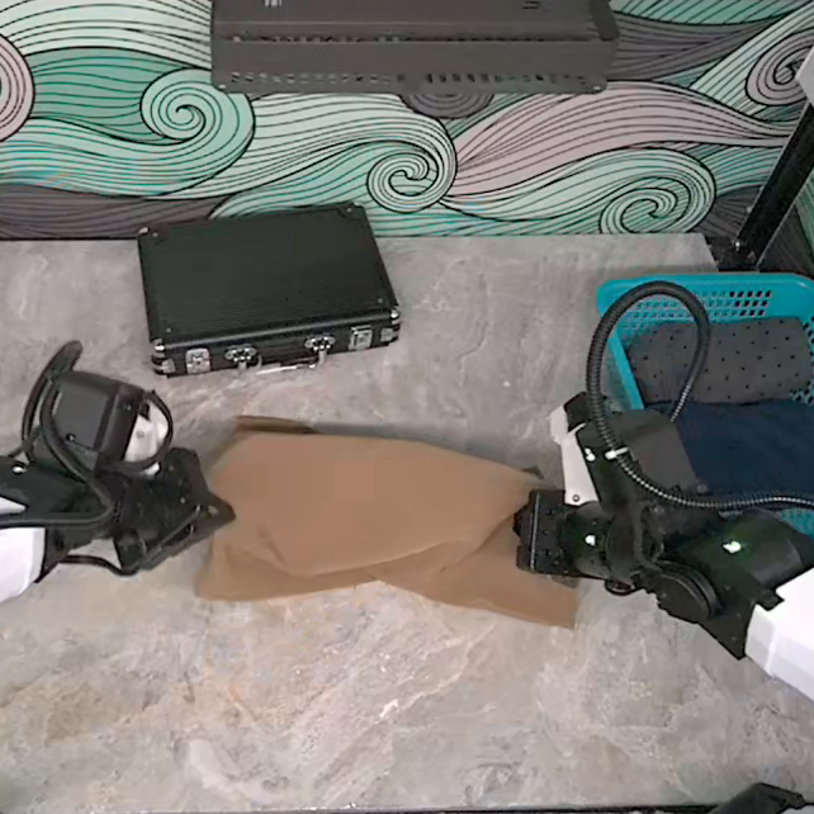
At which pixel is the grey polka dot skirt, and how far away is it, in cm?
(744, 359), 103.0 cm
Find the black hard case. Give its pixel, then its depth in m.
(277, 290), 1.125 m
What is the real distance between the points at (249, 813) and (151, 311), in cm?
54.3
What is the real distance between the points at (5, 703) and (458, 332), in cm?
65.2
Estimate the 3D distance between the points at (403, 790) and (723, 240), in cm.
86.1
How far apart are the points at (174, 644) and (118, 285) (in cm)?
48.2
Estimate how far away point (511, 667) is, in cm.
87.7
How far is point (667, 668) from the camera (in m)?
0.878
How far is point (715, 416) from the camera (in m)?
0.965
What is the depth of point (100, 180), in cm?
122.7
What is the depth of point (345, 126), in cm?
113.6
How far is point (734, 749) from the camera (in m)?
0.831
